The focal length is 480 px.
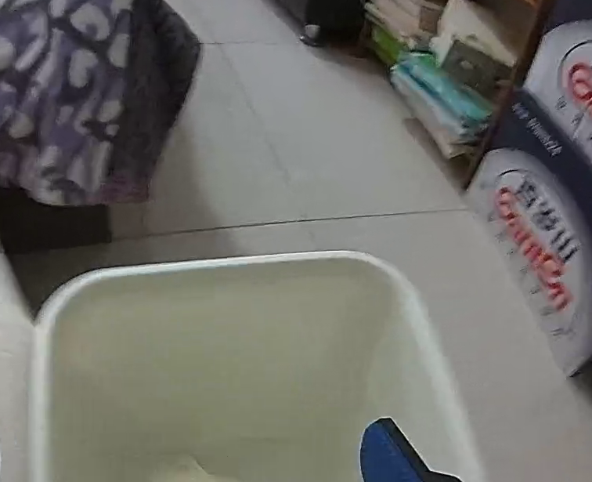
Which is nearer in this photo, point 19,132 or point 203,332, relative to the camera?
point 203,332

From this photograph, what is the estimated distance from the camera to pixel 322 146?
2.765 feet

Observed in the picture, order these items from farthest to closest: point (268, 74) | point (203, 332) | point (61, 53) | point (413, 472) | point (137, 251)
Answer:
point (268, 74), point (137, 251), point (61, 53), point (203, 332), point (413, 472)

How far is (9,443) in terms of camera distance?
18.4cm

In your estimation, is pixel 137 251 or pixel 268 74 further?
pixel 268 74

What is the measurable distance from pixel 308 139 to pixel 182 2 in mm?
715

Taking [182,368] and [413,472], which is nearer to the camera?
[413,472]

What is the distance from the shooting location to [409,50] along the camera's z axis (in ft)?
2.999

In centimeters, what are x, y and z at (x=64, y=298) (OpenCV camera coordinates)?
(-12.5, 3.0, 23.9)

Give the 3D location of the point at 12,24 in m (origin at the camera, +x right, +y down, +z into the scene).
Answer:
(-0.236, -0.203, 0.344)

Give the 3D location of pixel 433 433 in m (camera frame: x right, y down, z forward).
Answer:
(0.085, 0.107, 0.258)

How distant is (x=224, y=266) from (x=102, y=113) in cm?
22.5

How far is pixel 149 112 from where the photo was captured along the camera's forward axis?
46.6 cm

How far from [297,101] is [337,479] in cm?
73.0

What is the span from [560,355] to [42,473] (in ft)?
2.260

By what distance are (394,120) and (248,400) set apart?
741 mm

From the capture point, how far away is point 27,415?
19.6cm

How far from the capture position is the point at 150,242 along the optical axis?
618 mm

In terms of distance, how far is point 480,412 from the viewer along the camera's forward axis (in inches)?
21.79

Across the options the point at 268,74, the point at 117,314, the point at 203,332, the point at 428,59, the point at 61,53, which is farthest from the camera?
the point at 268,74

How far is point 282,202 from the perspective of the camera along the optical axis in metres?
0.723

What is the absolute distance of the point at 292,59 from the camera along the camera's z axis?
1.065 meters

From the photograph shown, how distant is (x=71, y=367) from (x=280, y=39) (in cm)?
106.1
